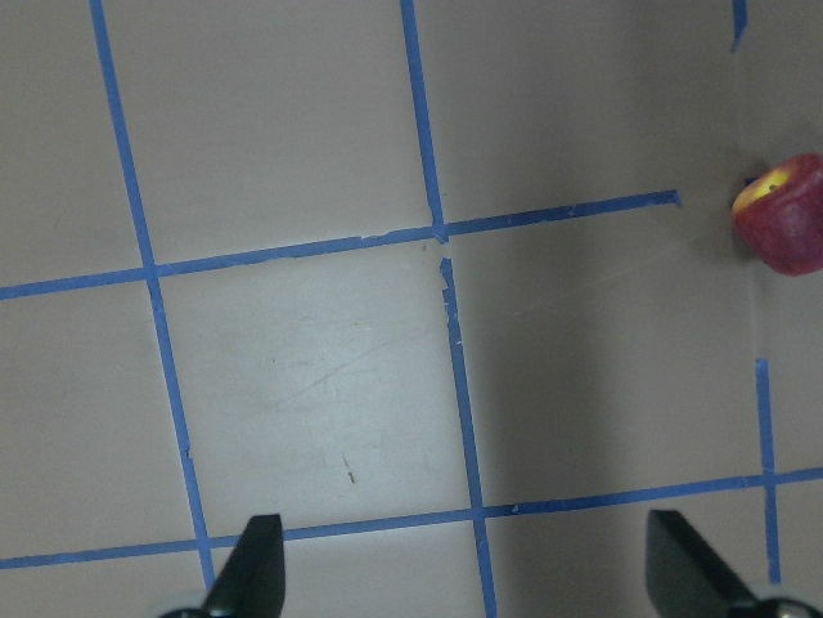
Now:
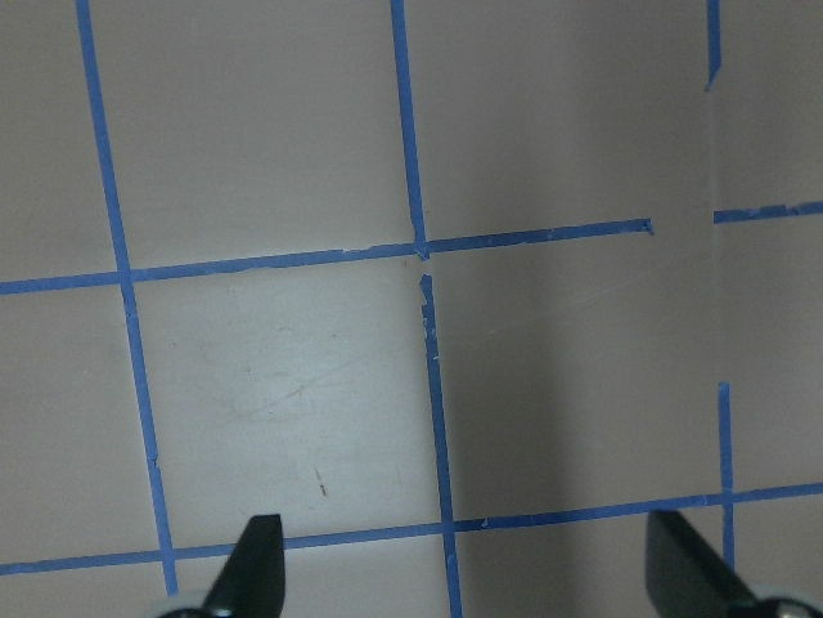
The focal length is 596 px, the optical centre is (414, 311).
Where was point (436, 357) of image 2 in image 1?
[459, 341]
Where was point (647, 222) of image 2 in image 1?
[673, 193]
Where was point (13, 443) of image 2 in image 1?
[52, 438]
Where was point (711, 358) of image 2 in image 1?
[748, 333]
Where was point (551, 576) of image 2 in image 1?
[585, 561]
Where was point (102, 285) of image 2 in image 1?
[129, 281]
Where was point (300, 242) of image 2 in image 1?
[318, 231]
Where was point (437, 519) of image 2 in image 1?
[467, 505]
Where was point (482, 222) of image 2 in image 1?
[501, 201]
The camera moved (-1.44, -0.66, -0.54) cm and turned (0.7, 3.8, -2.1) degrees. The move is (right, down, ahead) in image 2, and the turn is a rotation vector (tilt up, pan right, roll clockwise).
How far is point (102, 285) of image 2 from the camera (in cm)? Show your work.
Match in image 1: (129, 281)
Lens distortion: small
Corrected for the turn = (129, 281) rotated by (-0.7, -3.8, 2.1) degrees = (80, 276)
Shift in x = 80 - 102 = -22 px
Pixels from centre = 80 - 414 = -334 px
Depth = (focal length * move right - pixels from centre * move ahead) / shift = (596 * (-1.44) - (-334) * (-0.54)) / (-22) = (-858.24 - 180.36) / (-22) = -1038.6 / (-22) = 47.2 cm
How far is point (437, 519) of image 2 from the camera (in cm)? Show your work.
Match in image 1: (467, 505)
Lens distortion: small
Corrected for the turn = (467, 505) rotated by (-0.7, -3.8, 2.1) degrees = (420, 514)
Shift in x = 420 - 437 = -17 px
Pixels from centre = 420 - 414 = 6 px
Depth = (focal length * move right - pixels from centre * move ahead) / shift = (596 * (-1.44) - 6 * (-0.54)) / (-17) = (-858.24 - (-3.24)) / (-17) = -855 / (-17) = 50.3 cm
